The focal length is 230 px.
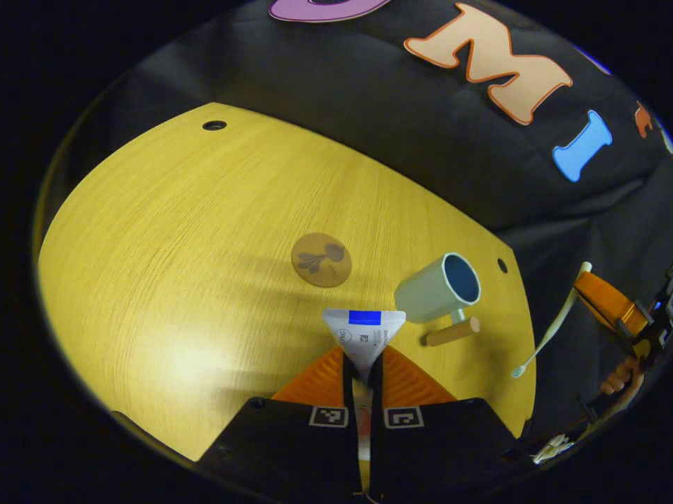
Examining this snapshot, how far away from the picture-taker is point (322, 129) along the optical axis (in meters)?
0.450

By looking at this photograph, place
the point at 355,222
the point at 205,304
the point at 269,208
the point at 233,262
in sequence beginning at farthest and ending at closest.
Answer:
the point at 355,222
the point at 269,208
the point at 233,262
the point at 205,304

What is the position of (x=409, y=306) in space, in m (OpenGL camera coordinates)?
(0.094, -0.080, -0.272)

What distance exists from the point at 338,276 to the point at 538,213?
63.8 cm

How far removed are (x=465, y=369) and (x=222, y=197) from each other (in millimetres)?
482

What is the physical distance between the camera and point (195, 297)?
203 millimetres

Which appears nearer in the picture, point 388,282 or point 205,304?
point 205,304

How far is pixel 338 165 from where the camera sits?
440 millimetres

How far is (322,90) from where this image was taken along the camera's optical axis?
354 millimetres

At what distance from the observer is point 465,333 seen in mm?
194

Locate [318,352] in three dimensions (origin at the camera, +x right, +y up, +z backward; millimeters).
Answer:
(-23, -126, -228)

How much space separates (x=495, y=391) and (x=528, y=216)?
55.9 cm

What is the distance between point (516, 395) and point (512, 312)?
0.249 m

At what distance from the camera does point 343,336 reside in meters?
0.119

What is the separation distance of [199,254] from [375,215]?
30.3 centimetres

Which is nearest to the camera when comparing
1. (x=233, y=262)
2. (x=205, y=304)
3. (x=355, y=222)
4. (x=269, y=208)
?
(x=205, y=304)

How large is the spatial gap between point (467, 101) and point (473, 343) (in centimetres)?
54.1

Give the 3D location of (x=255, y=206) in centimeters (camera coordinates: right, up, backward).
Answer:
(-11.8, 7.3, -30.4)

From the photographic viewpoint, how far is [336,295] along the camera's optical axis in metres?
0.283

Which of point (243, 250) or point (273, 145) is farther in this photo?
point (273, 145)

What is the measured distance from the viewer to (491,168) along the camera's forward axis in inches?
16.24

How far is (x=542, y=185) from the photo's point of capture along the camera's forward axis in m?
0.382

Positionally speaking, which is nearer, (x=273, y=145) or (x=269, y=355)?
(x=269, y=355)
